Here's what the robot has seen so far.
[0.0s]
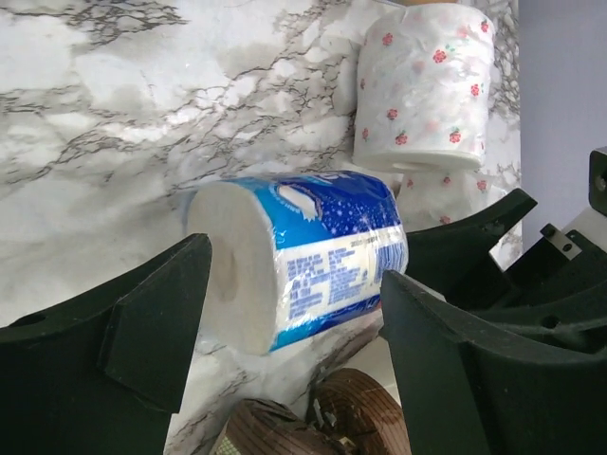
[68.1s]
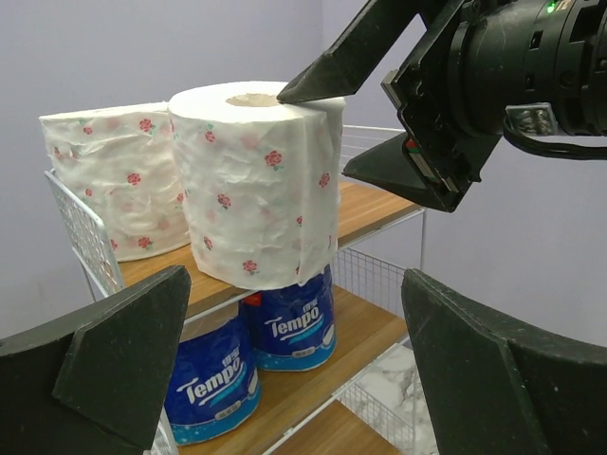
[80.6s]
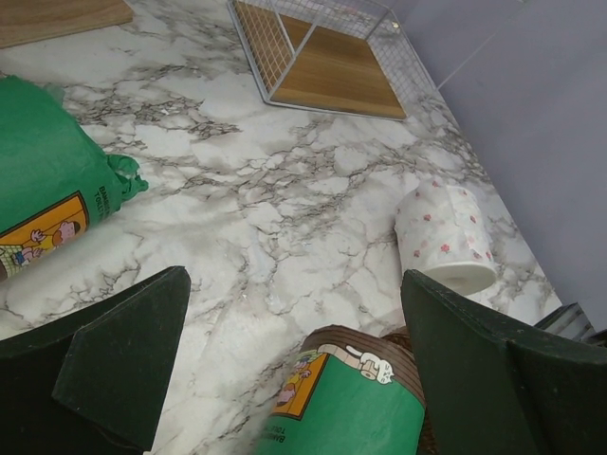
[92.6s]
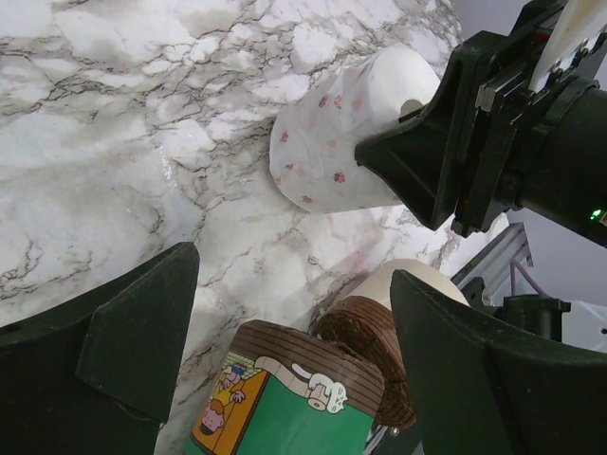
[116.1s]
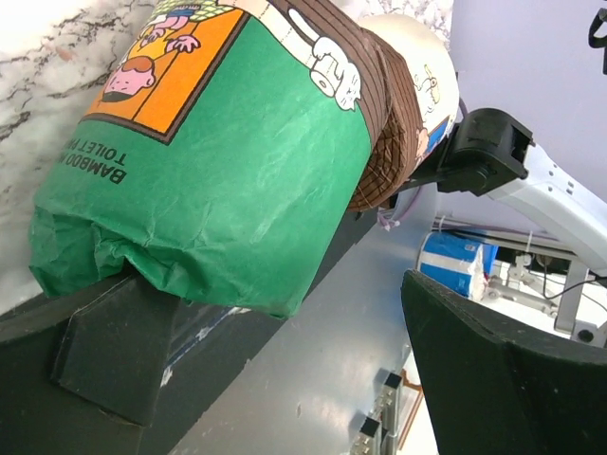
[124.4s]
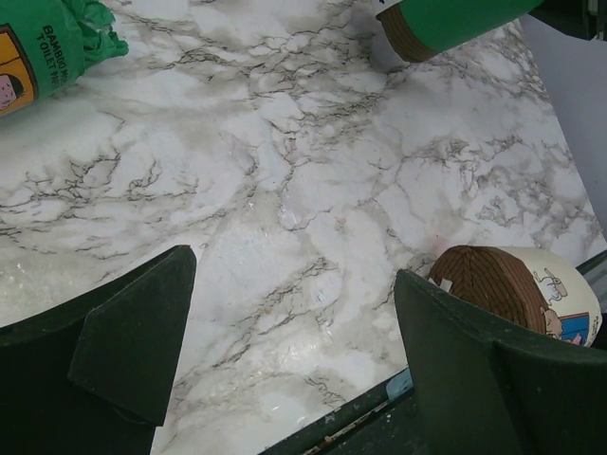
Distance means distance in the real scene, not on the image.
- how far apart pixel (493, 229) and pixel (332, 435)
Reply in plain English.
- Going straight from pixel (493, 229) to pixel (332, 435) covers 13 inches.
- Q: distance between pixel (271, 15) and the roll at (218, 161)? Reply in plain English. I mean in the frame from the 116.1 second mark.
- The 3D distance between pixel (271, 15) and the roll at (218, 161) comes to 2 inches.
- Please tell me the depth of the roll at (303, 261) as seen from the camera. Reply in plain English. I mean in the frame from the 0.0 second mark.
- Seen from the camera, the roll at (303, 261) lies at a depth of 8 inches.
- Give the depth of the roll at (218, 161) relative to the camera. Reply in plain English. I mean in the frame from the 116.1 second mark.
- The distance from the camera to the roll at (218, 161) is 4 inches.
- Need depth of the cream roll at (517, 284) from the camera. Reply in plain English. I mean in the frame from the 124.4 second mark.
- From the lens, the cream roll at (517, 284) is about 11 inches away.
